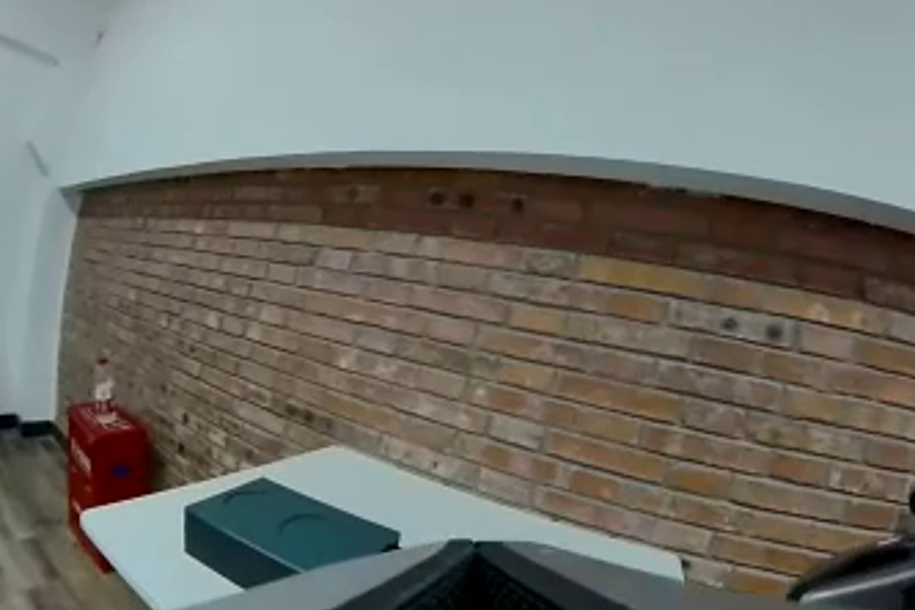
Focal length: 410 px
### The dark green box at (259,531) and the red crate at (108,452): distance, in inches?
roughly 45.2 inches

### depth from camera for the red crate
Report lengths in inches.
Roughly 43.5 inches.

